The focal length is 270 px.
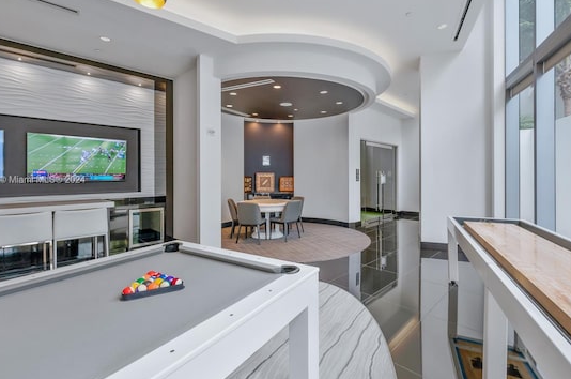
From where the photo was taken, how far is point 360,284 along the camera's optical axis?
12.0 ft

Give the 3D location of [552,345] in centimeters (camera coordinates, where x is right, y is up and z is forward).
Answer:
(93, -54, 93)

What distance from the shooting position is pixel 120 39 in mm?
3964

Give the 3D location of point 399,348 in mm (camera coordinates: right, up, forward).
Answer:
(958, -1326, 2283)

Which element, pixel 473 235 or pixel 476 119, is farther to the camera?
pixel 476 119

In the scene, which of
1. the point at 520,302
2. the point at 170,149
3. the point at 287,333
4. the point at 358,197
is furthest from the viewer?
the point at 358,197

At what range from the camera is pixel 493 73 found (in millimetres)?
4453

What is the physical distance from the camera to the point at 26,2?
3.15 meters

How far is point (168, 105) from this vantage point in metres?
5.61

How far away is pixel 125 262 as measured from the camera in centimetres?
201

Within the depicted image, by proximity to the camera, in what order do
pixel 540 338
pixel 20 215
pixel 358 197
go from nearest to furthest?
pixel 540 338, pixel 20 215, pixel 358 197

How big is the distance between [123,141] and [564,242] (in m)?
6.52

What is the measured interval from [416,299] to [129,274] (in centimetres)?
298

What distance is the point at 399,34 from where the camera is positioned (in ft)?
14.3

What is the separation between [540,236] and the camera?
7.80 ft

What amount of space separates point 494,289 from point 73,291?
2346 mm

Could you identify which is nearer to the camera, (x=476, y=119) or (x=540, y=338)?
(x=540, y=338)

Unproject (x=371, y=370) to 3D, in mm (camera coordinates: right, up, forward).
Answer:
(634, -1323, 2010)

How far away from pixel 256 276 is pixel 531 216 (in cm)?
430

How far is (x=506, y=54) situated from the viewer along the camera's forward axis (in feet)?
14.4

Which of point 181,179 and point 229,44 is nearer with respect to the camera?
point 229,44

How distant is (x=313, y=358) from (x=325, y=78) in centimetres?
413

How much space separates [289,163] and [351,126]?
2.43 m
